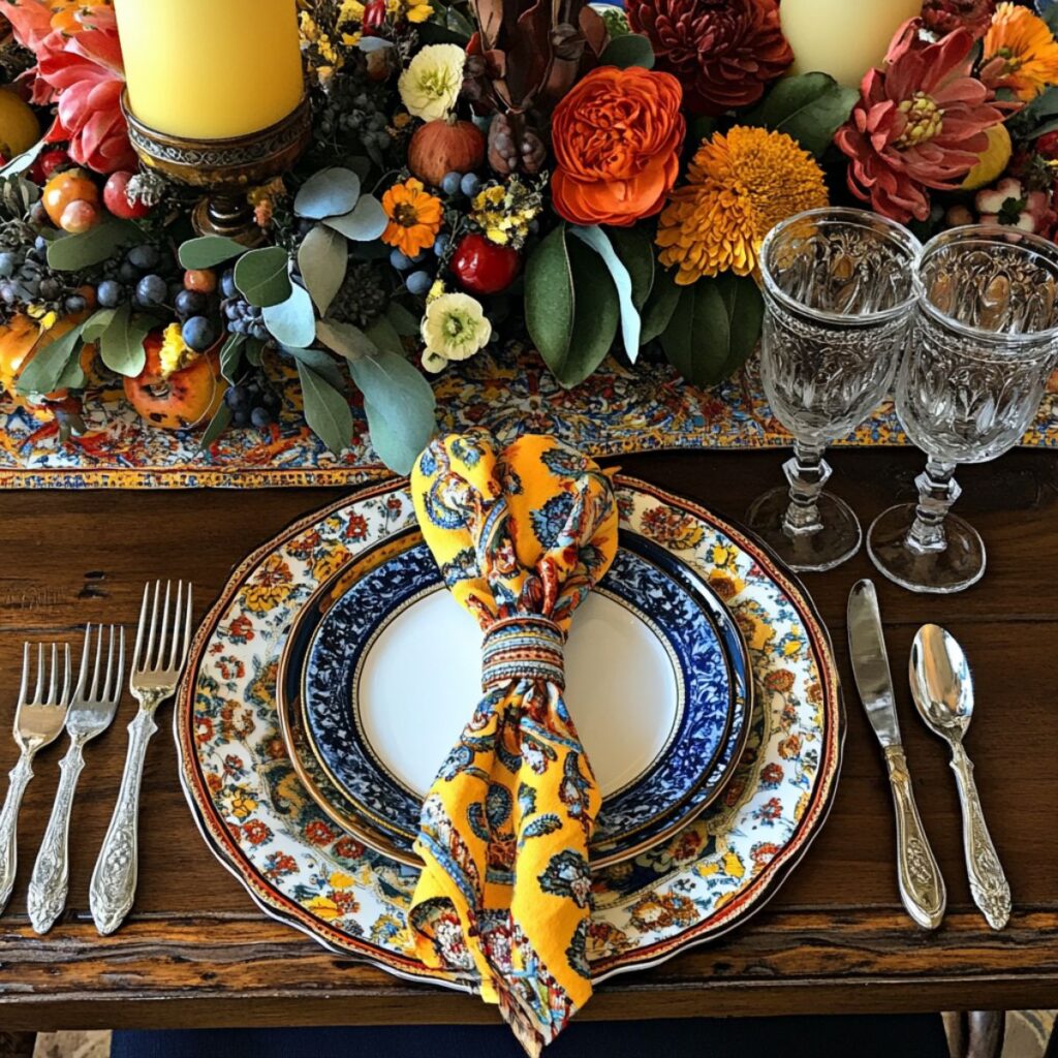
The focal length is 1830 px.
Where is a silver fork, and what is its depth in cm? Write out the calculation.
Pixel: (142, 727)
Endpoints: (103, 933), (170, 581)
Size in the image = sqrt((170 - 103)^2 + (933 - 581)^2) = 358 px
Physical size ≈ 16.2 cm
Distance = focal length * physical size / size in the image = 1830 * 16.2 / 358 = 82.8 cm
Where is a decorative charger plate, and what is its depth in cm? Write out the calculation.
Pixel: (380, 883)
Endpoints: (179, 746), (840, 756)
Size in the image = sqrt((840 - 179)^2 + (756 - 746)^2) = 661 px
Physical size ≈ 29.7 cm
Distance = focal length * physical size / size in the image = 1830 * 29.7 / 661 = 82.2 cm
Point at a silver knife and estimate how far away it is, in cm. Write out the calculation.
Pixel: (887, 729)
Endpoints: (854, 586), (931, 926)
Size in the image = sqrt((931 - 854)^2 + (926 - 586)^2) = 349 px
Physical size ≈ 16.0 cm
Distance = focal length * physical size / size in the image = 1830 * 16.0 / 349 = 83.9 cm
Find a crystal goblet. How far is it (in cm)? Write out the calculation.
Pixel: (827, 364)
Endpoints: (798, 567), (848, 212)
Size in the image = sqrt((848 - 798)^2 + (567 - 212)^2) = 359 px
Physical size ≈ 18.0 cm
Distance = focal length * physical size / size in the image = 1830 * 18.0 / 359 = 91.8 cm
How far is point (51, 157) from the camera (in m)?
0.96
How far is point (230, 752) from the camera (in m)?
0.83
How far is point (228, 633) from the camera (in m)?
0.87
